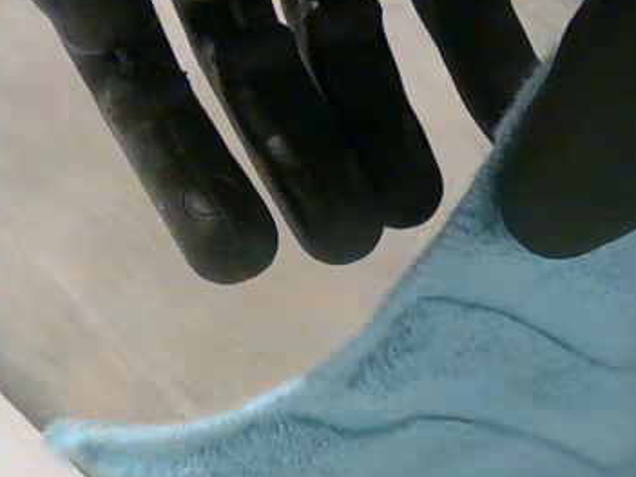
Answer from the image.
Point <35, 144> appears at a camera distance of 71.0 cm.
Point <6, 115> appears at a camera distance of 72.0 cm.
Point <238, 387> appears at a camera distance of 62.9 cm.
Point <77, 146> appears at a camera distance of 69.5 cm.
Point <125, 296> appears at a camera distance of 67.0 cm.
